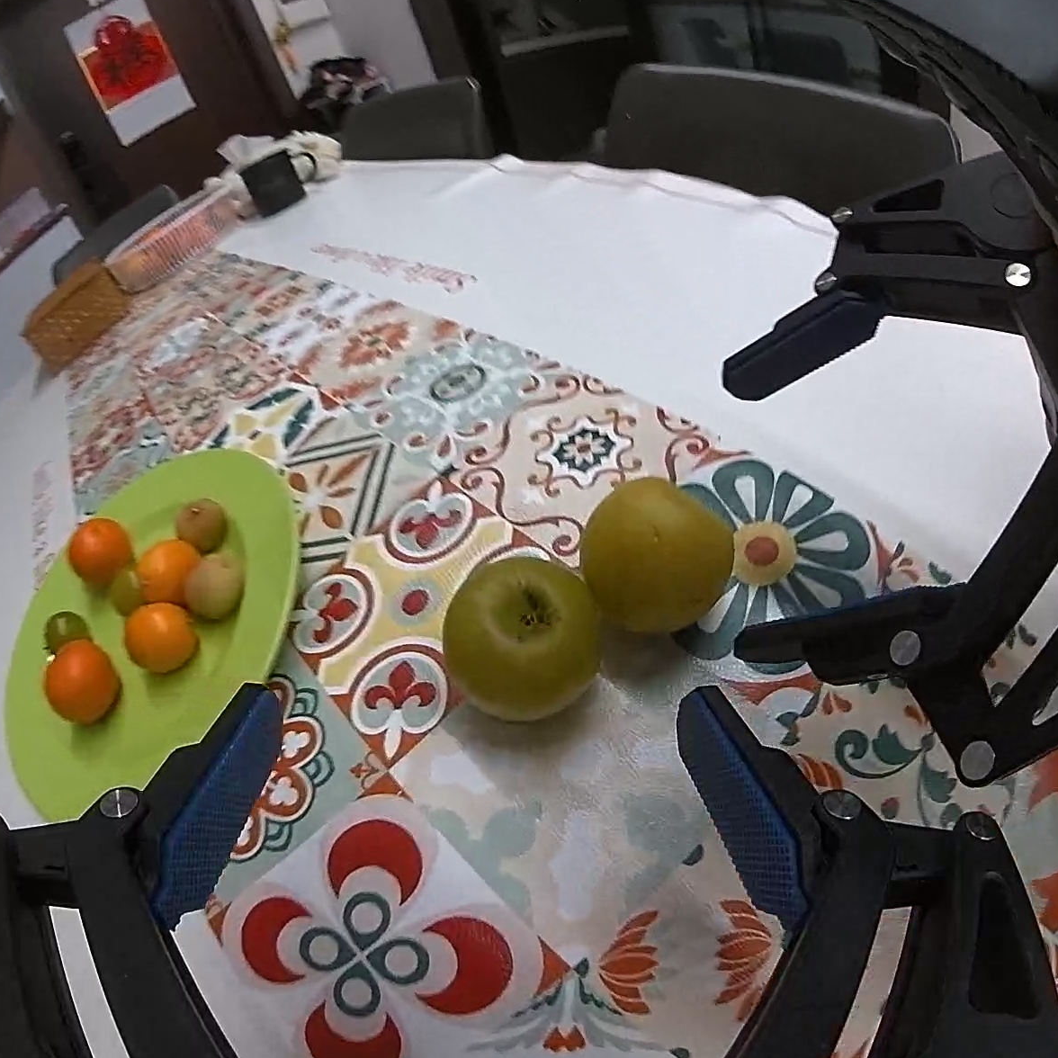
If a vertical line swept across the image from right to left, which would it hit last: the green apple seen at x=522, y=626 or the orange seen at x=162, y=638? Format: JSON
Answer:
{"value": "the orange"}
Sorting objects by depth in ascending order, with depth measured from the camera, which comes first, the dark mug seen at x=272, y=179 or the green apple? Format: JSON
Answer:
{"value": "the green apple"}
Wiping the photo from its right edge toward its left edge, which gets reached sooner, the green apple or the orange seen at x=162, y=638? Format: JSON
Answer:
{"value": "the green apple"}
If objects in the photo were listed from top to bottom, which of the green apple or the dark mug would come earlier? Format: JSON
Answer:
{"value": "the dark mug"}
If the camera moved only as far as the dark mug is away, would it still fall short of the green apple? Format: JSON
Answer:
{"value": "no"}
